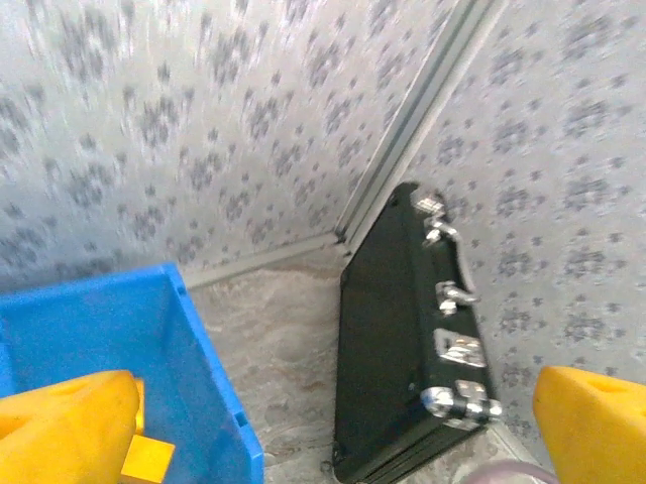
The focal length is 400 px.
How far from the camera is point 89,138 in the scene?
0.328 m

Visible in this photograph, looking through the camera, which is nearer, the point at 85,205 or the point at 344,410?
the point at 85,205

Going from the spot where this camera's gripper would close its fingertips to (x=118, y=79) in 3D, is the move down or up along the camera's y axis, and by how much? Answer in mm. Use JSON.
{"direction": "up", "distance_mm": 164}

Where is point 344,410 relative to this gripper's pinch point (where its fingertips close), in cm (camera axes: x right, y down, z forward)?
(1.7, 14.9, 33.8)

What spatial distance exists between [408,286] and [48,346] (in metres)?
0.338

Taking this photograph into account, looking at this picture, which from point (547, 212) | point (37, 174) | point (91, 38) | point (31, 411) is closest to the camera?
point (31, 411)

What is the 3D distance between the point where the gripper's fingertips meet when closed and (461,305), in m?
0.285

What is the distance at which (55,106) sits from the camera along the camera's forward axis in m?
0.294

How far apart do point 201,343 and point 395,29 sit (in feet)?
1.314

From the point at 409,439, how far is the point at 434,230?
202 millimetres

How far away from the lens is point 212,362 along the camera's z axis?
1.122 feet

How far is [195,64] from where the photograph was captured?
338 millimetres

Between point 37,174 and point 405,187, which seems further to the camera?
point 405,187

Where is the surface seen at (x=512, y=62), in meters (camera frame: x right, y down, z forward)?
(0.230, -0.225, 0.489)

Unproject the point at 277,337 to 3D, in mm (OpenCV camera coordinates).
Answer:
(-66, 124, 518)

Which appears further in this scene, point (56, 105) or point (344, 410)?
point (344, 410)

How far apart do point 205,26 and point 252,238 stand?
321 mm

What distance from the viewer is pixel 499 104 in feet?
1.683

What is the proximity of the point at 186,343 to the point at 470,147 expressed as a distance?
1.455ft

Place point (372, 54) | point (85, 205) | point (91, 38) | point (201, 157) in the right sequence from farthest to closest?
1. point (372, 54)
2. point (201, 157)
3. point (85, 205)
4. point (91, 38)

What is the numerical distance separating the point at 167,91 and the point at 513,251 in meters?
0.468

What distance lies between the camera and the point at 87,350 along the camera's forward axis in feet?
1.317

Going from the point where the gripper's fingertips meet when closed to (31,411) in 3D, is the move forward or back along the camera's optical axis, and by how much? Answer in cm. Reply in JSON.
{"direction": "back", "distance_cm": 2.2}

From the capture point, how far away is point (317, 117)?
486 millimetres

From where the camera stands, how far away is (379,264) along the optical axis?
467 millimetres

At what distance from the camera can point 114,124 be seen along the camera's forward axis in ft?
1.094

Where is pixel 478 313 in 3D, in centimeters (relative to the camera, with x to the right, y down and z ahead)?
(23.2, 10.8, 60.7)
